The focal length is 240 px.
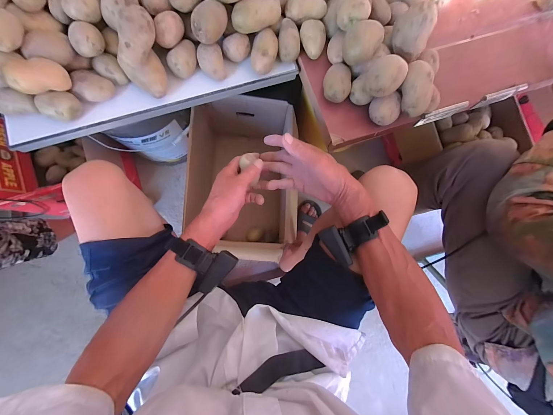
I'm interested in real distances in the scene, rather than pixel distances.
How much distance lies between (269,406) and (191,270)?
0.197m

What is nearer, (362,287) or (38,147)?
(362,287)

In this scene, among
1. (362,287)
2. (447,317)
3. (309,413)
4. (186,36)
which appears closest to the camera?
(309,413)

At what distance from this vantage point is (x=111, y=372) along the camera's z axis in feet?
0.894

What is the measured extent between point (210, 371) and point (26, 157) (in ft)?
2.778

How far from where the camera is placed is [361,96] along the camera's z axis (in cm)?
45.4

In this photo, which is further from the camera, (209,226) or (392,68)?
(392,68)

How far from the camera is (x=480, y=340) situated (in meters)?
0.490

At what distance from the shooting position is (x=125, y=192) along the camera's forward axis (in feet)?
1.493

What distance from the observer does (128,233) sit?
0.442m

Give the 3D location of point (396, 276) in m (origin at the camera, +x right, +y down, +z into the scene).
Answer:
(0.171, 0.099, 0.335)

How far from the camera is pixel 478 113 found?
71.8 cm

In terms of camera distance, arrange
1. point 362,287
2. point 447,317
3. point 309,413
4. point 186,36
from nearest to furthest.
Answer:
point 309,413 < point 447,317 < point 362,287 < point 186,36

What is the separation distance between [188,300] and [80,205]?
0.825 feet

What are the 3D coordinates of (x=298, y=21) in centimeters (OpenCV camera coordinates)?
(4.4, -36.9, 46.8)

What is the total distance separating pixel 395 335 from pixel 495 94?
1.785 feet

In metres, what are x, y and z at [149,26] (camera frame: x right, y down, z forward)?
(-0.216, -0.308, 0.402)

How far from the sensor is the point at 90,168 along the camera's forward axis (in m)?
0.429

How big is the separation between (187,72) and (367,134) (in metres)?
0.386

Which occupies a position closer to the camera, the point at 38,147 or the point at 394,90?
the point at 394,90

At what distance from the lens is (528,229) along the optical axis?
0.351 m

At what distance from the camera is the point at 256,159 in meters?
0.421

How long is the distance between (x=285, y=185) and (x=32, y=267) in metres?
0.930
